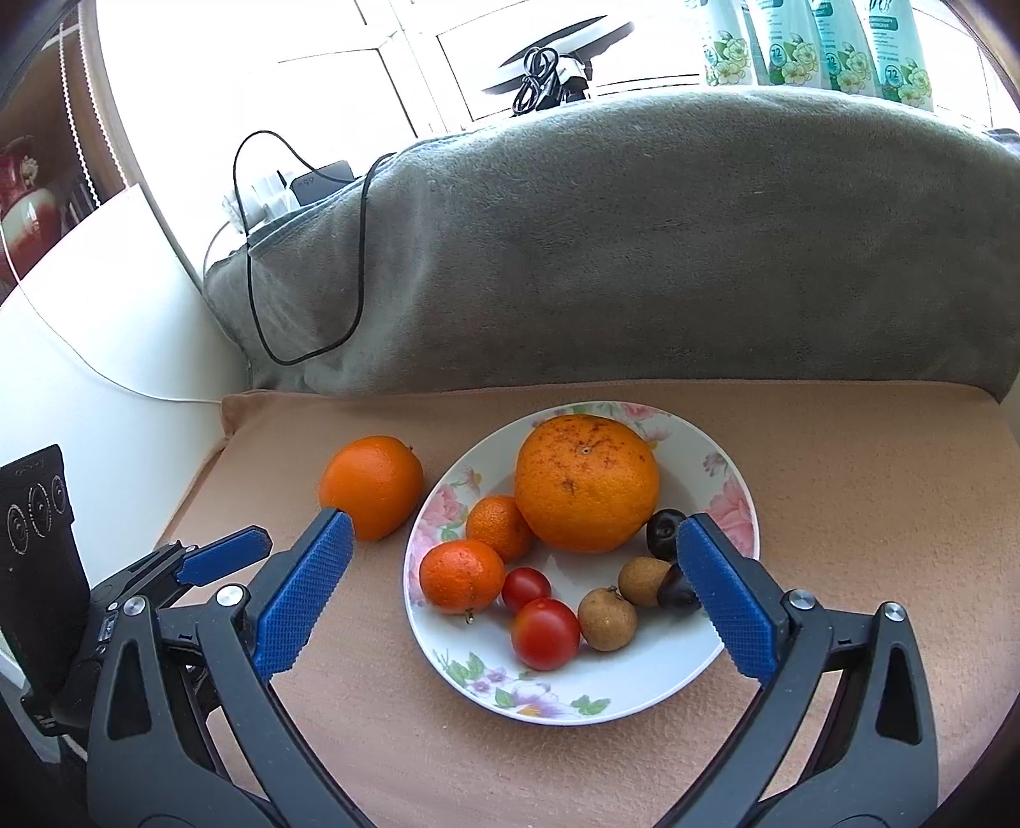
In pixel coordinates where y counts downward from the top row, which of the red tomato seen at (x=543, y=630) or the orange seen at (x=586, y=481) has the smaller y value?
the orange
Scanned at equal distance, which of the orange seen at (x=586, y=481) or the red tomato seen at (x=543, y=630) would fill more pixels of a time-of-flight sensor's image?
the orange
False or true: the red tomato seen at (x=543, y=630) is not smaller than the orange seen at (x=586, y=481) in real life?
false
